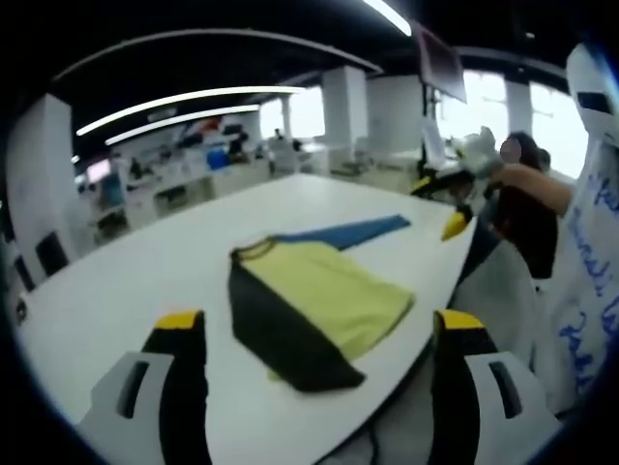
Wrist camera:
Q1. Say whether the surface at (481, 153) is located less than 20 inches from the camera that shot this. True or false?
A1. true

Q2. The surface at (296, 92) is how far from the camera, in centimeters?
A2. From the lens, the surface at (296, 92) is about 498.1 centimeters away.

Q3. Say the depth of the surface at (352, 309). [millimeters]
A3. The depth of the surface at (352, 309) is 359 millimeters.

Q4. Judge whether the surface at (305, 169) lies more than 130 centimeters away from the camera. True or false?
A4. true

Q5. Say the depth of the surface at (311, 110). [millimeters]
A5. From the viewpoint of this photo, the surface at (311, 110) is 4932 millimeters away.

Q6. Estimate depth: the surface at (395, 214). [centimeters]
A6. The surface at (395, 214) is at a depth of 73.5 centimeters.

